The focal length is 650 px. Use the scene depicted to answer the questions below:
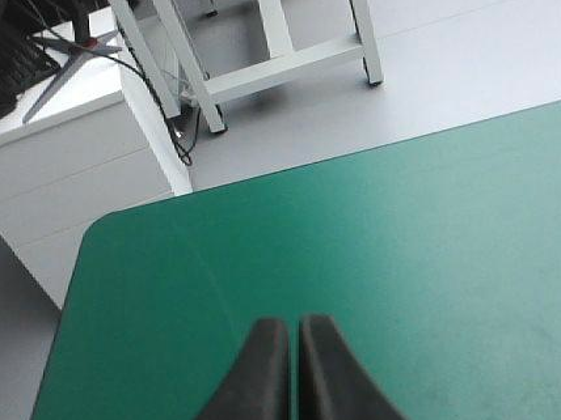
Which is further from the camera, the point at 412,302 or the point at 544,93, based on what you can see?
the point at 544,93

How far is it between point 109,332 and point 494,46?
6.169 ft

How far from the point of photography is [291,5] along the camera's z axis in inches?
113.79

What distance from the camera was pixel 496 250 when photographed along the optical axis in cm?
53.5

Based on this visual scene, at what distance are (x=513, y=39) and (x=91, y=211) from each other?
4.754ft

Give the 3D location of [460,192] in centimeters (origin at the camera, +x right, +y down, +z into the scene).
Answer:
(16.5, -1.6, 59.3)

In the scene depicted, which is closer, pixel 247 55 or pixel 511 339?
pixel 511 339

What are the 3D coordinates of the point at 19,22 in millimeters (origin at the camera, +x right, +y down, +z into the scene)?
(-675, -486, 1684)

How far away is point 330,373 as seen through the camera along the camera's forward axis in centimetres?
9.4

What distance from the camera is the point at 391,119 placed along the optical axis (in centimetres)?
200.7

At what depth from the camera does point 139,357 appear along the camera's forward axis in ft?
1.830

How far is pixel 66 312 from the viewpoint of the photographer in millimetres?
625

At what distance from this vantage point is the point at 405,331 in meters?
0.503

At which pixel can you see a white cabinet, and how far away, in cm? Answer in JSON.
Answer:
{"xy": [45, 162], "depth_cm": 150.0}

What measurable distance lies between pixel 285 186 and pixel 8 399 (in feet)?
4.303

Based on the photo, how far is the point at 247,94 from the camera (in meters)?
2.357

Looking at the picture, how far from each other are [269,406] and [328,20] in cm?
273.4

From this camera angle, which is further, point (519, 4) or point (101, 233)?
point (519, 4)
